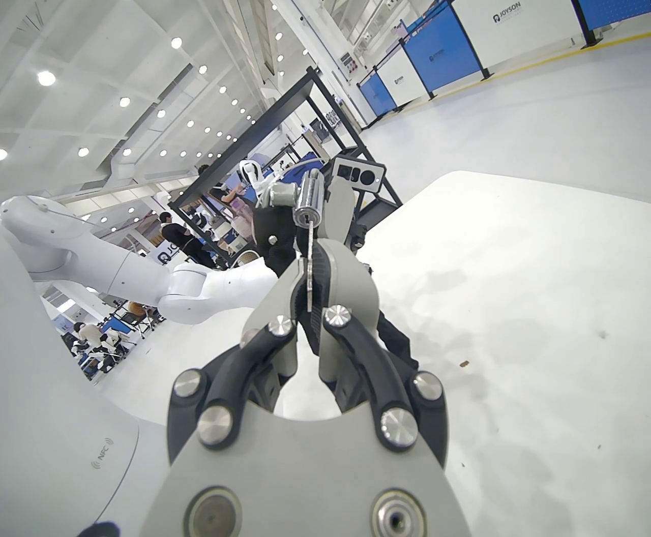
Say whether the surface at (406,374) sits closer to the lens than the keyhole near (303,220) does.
yes

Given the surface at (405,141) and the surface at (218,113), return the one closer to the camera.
the surface at (405,141)

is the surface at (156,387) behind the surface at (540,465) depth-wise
yes

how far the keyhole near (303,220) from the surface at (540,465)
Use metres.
~0.28 m

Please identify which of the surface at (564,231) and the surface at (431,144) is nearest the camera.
the surface at (564,231)

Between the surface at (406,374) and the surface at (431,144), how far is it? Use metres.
~3.55 m

